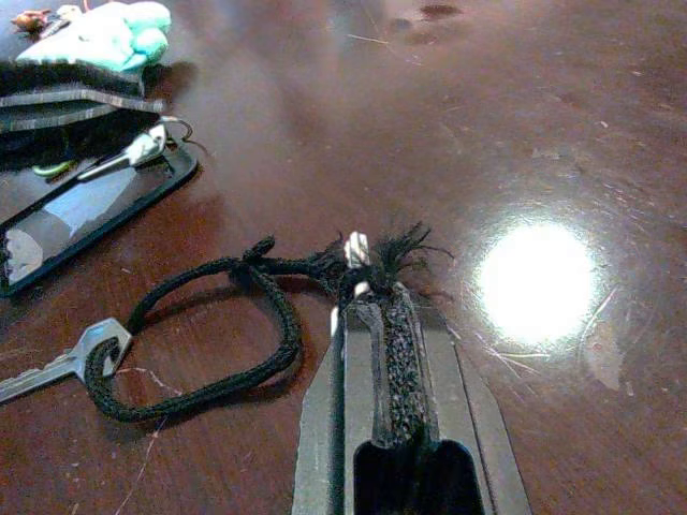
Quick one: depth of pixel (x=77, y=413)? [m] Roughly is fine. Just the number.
0.15
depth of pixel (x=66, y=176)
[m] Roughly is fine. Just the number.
0.25
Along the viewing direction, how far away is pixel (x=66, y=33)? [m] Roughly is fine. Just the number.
0.28
